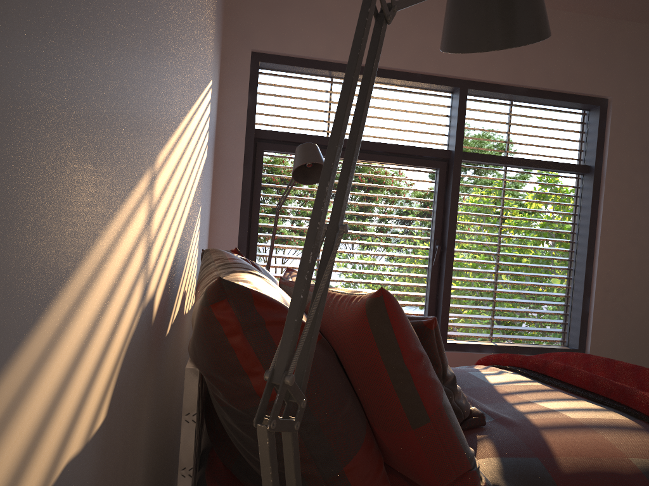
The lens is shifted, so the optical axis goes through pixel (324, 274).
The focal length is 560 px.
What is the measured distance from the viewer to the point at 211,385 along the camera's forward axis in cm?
121

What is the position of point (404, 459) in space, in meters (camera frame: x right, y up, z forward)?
(0.19, -0.44, 1.33)

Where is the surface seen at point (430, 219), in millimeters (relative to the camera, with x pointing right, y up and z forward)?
(778, 396, 4115)

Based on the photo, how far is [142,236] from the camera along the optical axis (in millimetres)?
1007

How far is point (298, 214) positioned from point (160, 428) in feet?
8.45

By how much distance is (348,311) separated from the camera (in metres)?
1.28

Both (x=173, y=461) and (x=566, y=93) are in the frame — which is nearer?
(x=173, y=461)

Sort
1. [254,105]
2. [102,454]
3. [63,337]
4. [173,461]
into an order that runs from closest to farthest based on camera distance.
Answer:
[63,337] < [102,454] < [173,461] < [254,105]

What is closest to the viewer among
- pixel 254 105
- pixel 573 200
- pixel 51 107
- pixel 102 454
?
pixel 51 107

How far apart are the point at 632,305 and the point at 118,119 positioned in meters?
4.35

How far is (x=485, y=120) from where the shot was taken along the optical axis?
415 cm

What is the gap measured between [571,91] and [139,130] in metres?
3.94

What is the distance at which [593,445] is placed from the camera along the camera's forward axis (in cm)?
164

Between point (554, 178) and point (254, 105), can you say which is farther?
point (554, 178)

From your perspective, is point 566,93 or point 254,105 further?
point 566,93

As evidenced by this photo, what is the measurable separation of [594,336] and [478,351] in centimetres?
90

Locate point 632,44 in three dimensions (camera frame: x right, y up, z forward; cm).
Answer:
(226, 169, 412)

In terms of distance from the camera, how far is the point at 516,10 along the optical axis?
0.92 metres

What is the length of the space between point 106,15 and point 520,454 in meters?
1.45

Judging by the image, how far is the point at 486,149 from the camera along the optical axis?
4162 millimetres

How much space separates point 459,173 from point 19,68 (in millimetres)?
3833

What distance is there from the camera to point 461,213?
4153 millimetres

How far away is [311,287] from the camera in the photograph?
161cm
